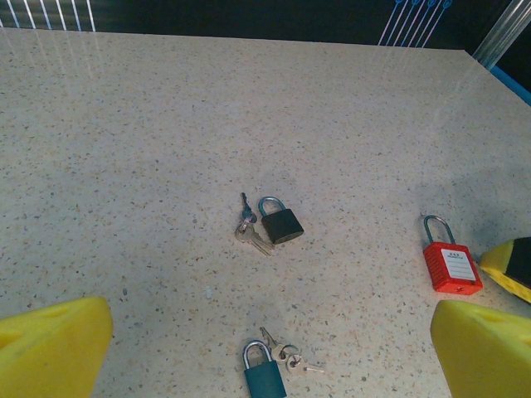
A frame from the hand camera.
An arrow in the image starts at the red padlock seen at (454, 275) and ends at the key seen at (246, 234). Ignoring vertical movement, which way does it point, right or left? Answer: left
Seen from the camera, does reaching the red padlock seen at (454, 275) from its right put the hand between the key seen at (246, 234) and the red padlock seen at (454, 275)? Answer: no
